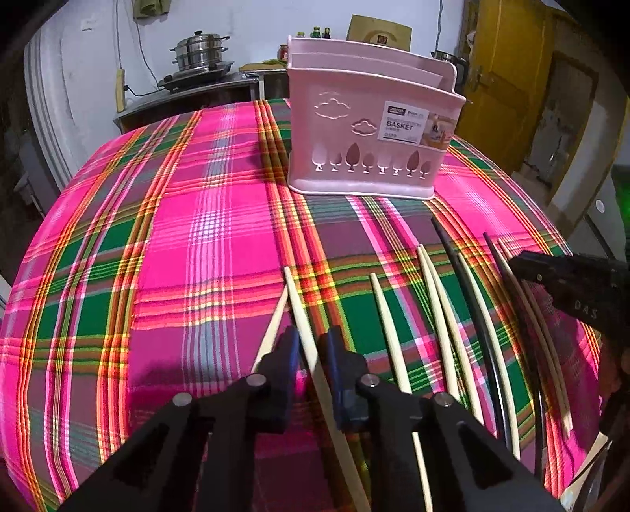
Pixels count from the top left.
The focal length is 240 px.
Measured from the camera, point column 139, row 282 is 14.1 cm away.
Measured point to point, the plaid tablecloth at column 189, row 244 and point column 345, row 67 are 19.2 cm apart.
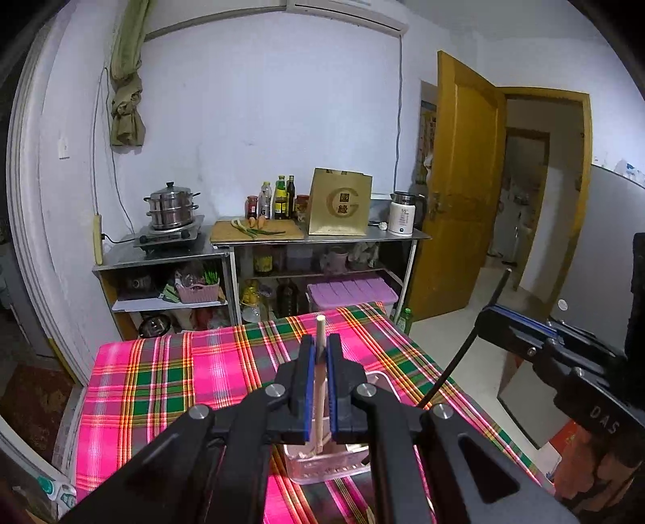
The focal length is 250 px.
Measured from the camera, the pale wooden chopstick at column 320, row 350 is 11.6 cm away.
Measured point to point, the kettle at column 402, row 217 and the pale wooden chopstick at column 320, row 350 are 127.6 cm apart.
